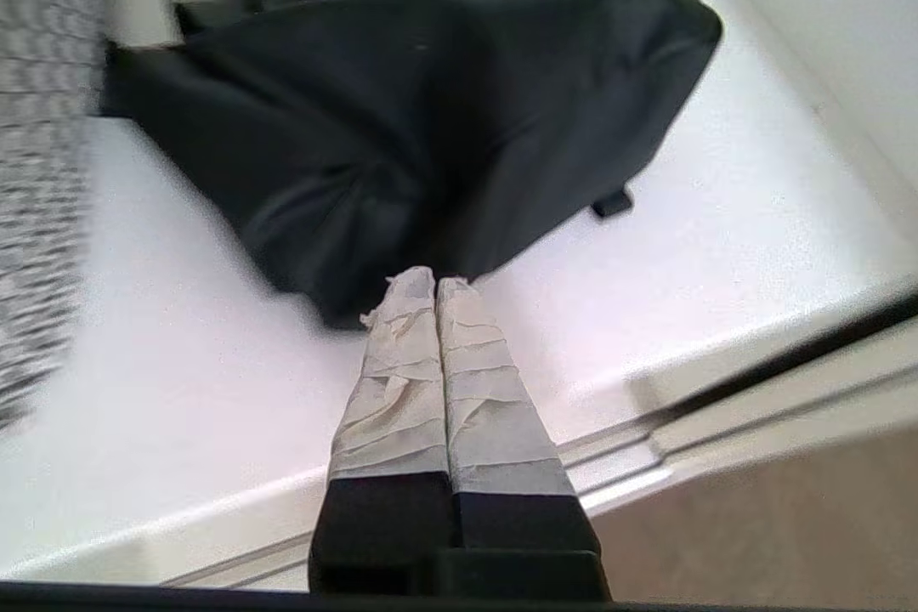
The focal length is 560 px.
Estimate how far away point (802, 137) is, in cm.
50.6
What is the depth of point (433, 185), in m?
0.36
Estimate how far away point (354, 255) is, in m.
0.34
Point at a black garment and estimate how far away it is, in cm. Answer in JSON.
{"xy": [393, 130], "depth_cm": 36.2}
